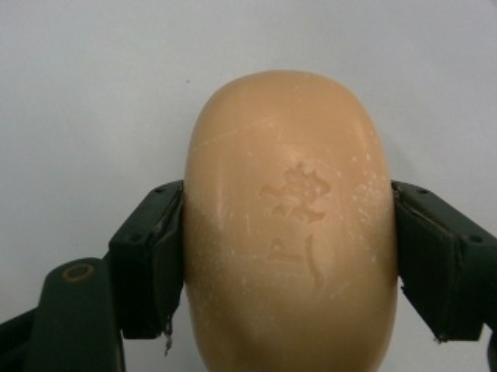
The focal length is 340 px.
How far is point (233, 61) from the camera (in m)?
0.171
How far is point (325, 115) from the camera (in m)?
0.077
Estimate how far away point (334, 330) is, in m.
0.069
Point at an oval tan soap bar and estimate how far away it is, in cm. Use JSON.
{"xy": [289, 244], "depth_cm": 6.9}
